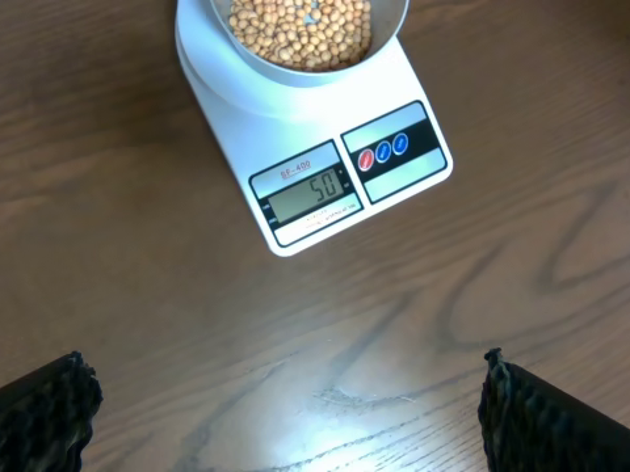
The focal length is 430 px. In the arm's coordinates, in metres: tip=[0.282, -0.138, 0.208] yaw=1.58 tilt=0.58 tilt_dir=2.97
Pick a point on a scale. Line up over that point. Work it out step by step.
Scale: pixel (335, 148)
Spot straight below the gripper: (258, 315)
Offset right in the picture ~ 0.051 m
Offset up in the picture ~ 0.120 m
Picture right, in the arm's axes = (cos(yaw), sin(yaw)) = (cos(1.58), sin(1.58)) = (-0.009, 1.000)
Picture up, in the arm's axes = (-sin(yaw), cos(yaw)) = (-1.000, -0.009)
Move = offset right * picture right + offset up * picture up = 0.051 * (-0.009, 1.000) + 0.120 * (-1.000, -0.009) = (-0.120, 0.050) m
Goal = tip + move = (0.282, -0.138) + (-0.120, 0.050) = (0.162, -0.088) m
Distance to move = sqrt((-0.120)**2 + 0.050**2) = 0.130 m
Lined up already (within 0.02 m)? 0.130 >= 0.02, so no
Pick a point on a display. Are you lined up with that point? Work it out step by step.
Display: pixel (314, 190)
Spot straight below the gripper: (258, 315)
Offset right in the picture ~ 0.037 m
Offset up in the picture ~ 0.089 m
Picture right, in the arm's axes = (cos(yaw), sin(yaw)) = (cos(1.58), sin(1.58)) = (-0.009, 1.000)
Picture up, in the arm's axes = (-sin(yaw), cos(yaw)) = (-1.000, -0.009)
Move = offset right * picture right + offset up * picture up = 0.037 * (-0.009, 1.000) + 0.089 * (-1.000, -0.009) = (-0.089, 0.036) m
Goal = tip + move = (0.282, -0.138) + (-0.089, 0.036) = (0.193, -0.102) m
Distance to move = sqrt((-0.089)**2 + 0.036**2) = 0.096 m
Lined up (within 0.02 m)? 0.096 >= 0.02, so no
